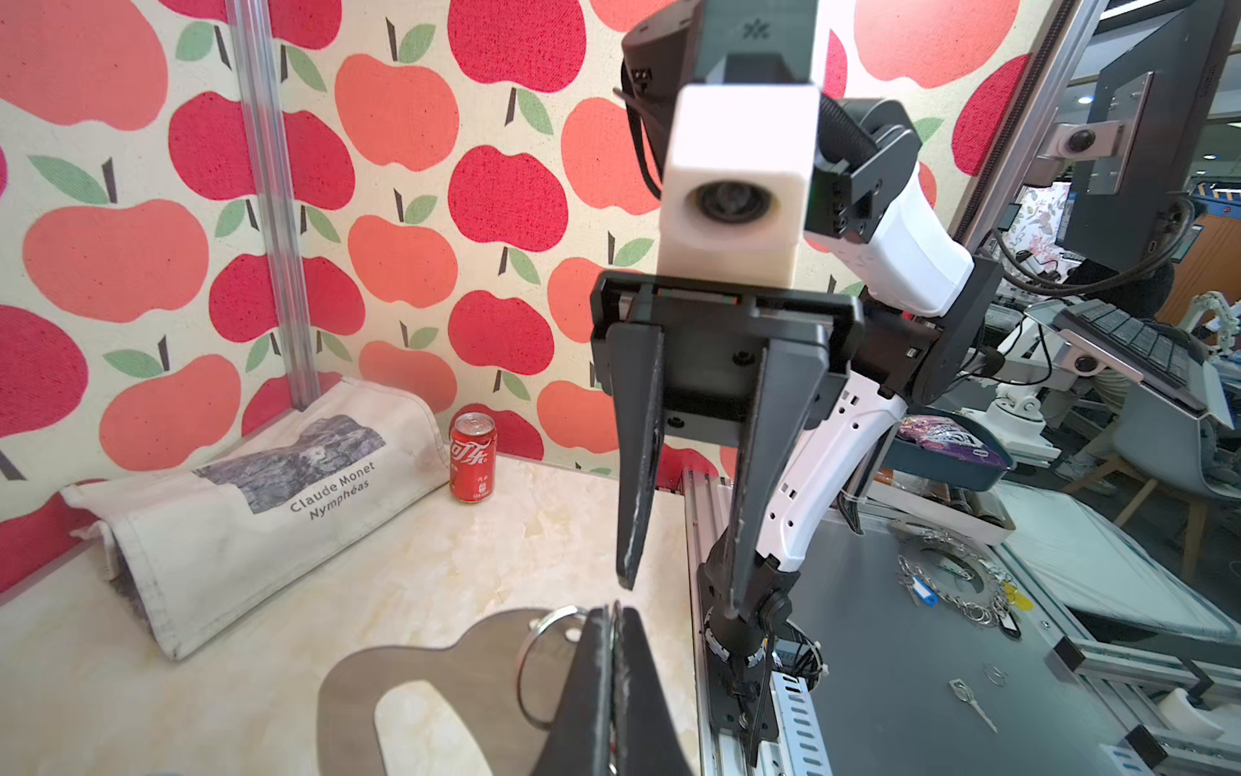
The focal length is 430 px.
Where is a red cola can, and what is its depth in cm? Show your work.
Location: (472, 475)
Endpoints: (472, 502), (474, 412)
Apparent span = sqrt((474 - 472)**2 + (502 - 412)**2) = 90 px
True span ~ 12.6 cm
Depth = focal length * true span / apparent span = 430 * 12.6 / 90 = 60.2 cm
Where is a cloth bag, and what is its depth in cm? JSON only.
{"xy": [209, 535], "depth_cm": 44.5}
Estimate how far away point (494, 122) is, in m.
0.624
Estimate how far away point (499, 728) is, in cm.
41.0
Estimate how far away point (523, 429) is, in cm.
81.1
